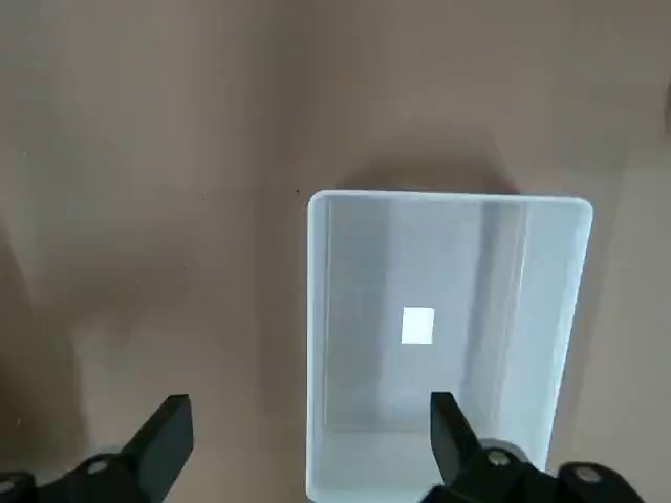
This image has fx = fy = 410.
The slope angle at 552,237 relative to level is 89 deg.
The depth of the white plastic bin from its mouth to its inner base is 9.2 cm.
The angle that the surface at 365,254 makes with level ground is 0 deg.
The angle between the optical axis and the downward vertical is 14 deg.
